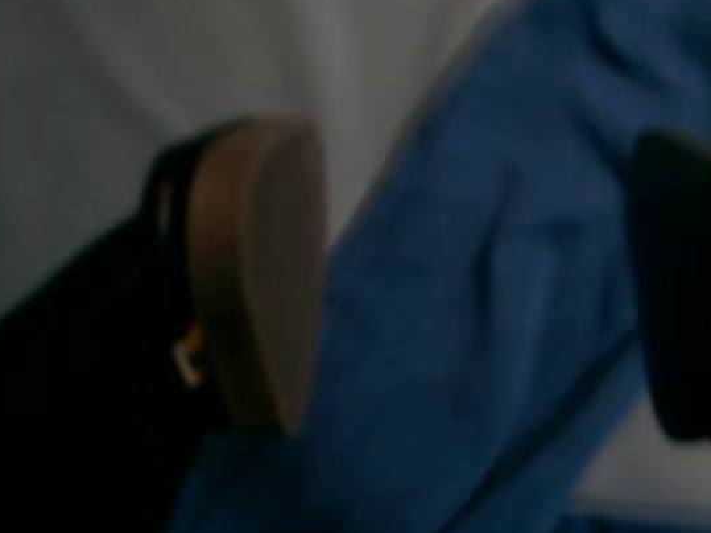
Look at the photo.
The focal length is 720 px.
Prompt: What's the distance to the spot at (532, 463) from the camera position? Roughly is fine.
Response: 8 inches.

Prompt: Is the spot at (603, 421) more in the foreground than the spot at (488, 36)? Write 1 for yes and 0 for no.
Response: 1

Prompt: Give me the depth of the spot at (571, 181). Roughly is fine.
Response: 9 inches.

